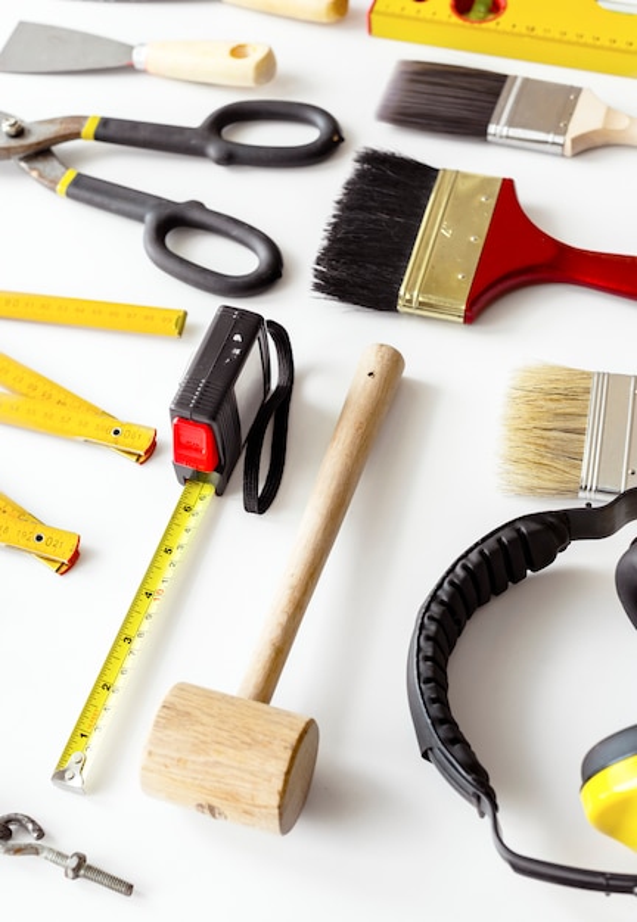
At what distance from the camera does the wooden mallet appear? 722 mm
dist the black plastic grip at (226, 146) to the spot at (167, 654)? 297 mm
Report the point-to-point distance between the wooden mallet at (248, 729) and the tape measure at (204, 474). 157 mm
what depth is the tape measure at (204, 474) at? 845 mm
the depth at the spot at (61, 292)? 935 mm
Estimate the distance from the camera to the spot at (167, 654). 796 mm
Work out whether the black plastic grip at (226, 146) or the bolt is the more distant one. the black plastic grip
